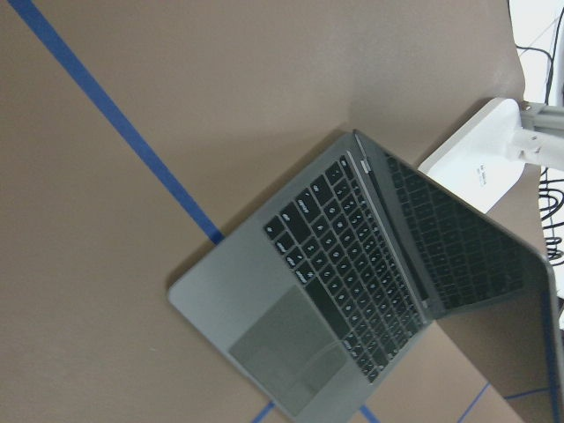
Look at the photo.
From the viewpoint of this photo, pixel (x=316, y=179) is three hundred fifty-eight millimetres away.
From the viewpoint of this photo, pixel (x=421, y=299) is five hundred four millimetres away.
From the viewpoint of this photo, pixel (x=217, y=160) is three hundred seven millimetres away.
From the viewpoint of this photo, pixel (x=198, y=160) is two hundred ninety-nine millimetres away.
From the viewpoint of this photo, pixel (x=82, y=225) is two hundred sixty-eight millimetres away.
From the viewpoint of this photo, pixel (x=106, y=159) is two hundred sixty-four millimetres away.
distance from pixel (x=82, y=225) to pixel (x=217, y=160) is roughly one hundred two millimetres
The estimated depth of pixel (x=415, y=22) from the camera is three hundred seventy-five millimetres.
